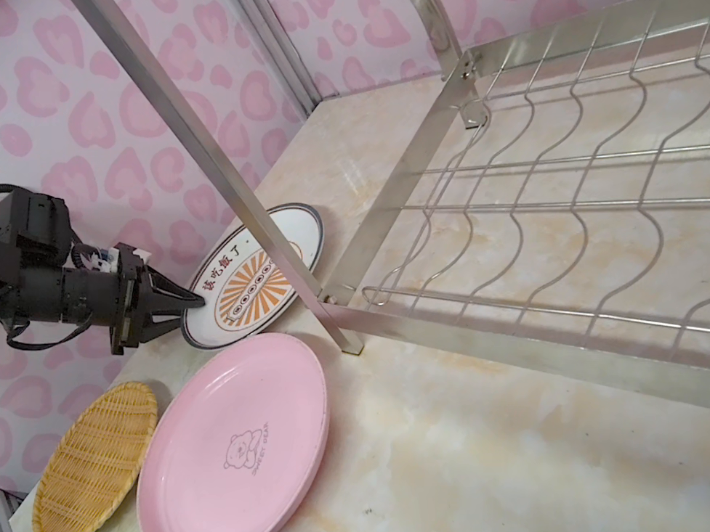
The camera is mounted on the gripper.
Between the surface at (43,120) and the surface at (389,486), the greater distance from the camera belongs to the surface at (43,120).
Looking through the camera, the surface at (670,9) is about 420 mm away.
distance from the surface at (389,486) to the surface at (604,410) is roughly 134 mm
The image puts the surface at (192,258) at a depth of 754 mm.
